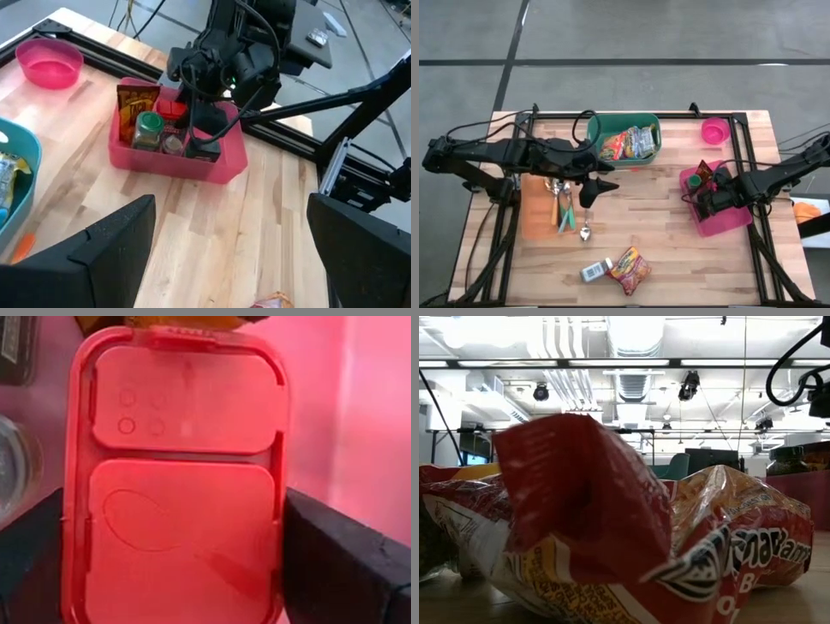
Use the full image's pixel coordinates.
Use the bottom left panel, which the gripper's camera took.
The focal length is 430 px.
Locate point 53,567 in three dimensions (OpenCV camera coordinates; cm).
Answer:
(-2.8, 1.8, 7.6)

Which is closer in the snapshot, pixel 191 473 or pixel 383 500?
pixel 191 473

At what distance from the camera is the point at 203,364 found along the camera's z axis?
0.086 metres

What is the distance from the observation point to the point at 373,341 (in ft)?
0.596

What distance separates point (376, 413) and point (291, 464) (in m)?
0.040

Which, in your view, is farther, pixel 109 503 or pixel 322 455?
pixel 322 455

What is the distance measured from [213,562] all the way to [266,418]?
0.101 ft

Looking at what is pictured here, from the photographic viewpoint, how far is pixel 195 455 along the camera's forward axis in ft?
0.287

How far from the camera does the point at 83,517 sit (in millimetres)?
84

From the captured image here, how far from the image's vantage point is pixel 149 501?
0.277 feet

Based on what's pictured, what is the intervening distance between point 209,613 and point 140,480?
30 mm

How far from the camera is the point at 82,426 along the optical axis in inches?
3.28

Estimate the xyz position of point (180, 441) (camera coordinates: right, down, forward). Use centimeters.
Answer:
(-0.5, -0.6, 8.5)

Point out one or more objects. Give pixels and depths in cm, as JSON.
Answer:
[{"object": "moulded lid", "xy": [176, 477], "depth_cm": 8.5}]

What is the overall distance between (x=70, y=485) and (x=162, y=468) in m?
0.018

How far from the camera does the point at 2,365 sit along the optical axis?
0.121 m

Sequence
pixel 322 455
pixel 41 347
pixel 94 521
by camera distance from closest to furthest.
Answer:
1. pixel 94 521
2. pixel 41 347
3. pixel 322 455

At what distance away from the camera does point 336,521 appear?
0.092 m
